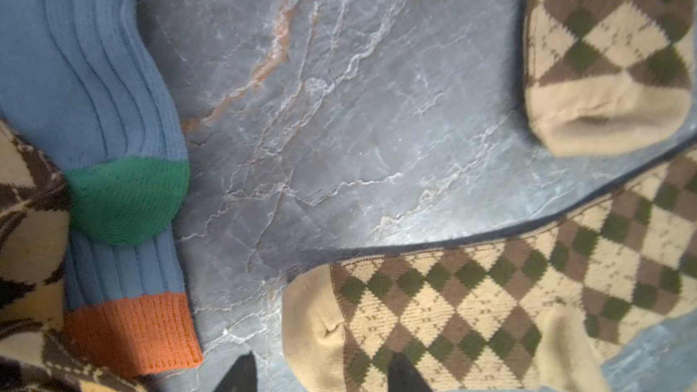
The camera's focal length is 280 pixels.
From the wrist camera view, how far is the sock @ column 608, row 25 from the fingertips? Answer in a sentence. Distance from the claw tips to the sock @ column 608, row 25 is estimated at 18.7 cm.
Is the plain tan toe fabric @ column 313, row 323 less than 7 cm away from the gripper tips or not? (yes/no) Yes.
